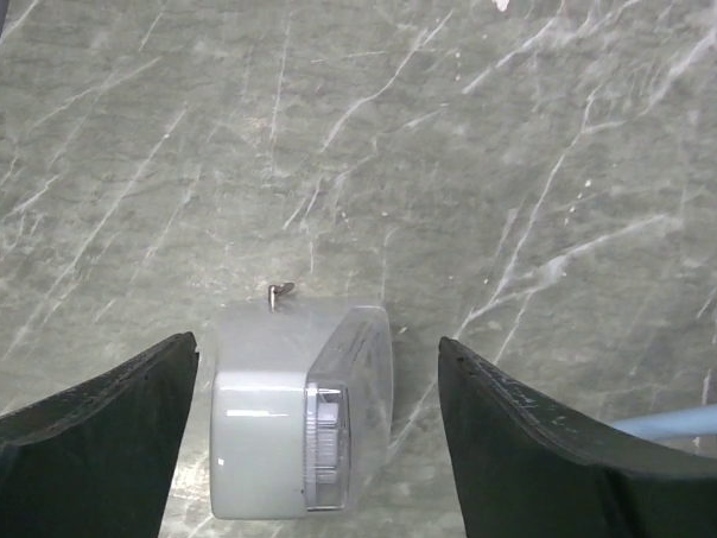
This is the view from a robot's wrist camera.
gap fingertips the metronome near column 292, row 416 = 25 millimetres
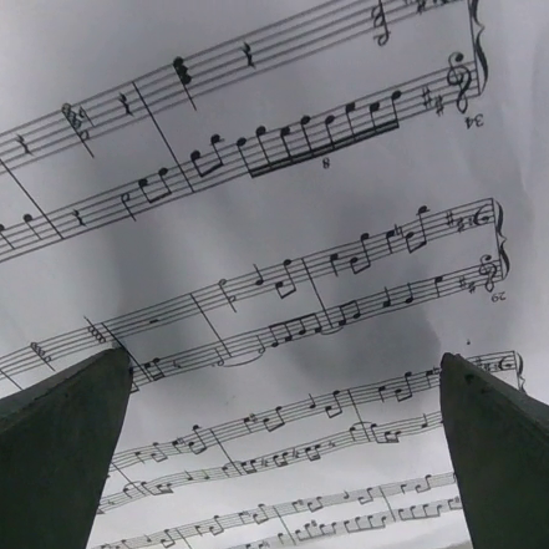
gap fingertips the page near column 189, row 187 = 56 millimetres
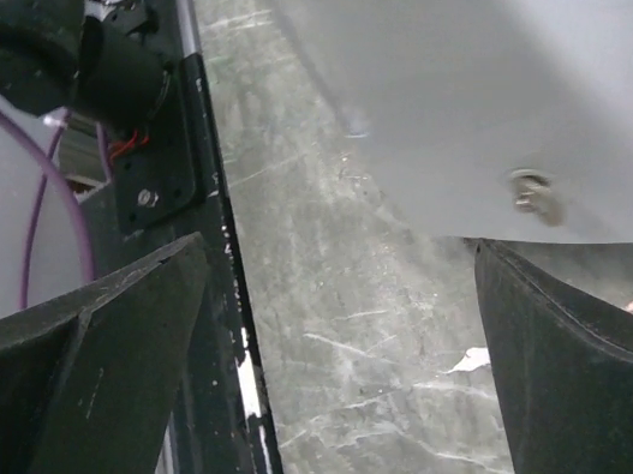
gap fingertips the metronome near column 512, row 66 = 69 millimetres
